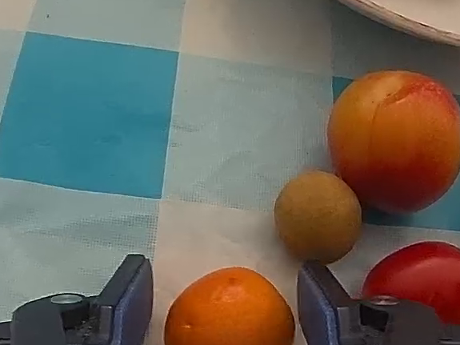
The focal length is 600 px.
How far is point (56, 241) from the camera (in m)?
0.17
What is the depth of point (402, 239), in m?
0.19
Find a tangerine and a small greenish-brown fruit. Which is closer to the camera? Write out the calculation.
Tangerine: at (228, 329), depth ≈ 13.3 cm
Small greenish-brown fruit: at (317, 210), depth ≈ 17.1 cm
Compare the depths: 13.3 < 17.1
Answer: tangerine
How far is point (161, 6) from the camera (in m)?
0.22
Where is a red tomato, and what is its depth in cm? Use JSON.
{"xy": [437, 274], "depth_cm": 15.9}
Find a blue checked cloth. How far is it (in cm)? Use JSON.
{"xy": [28, 54], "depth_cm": 20.3}
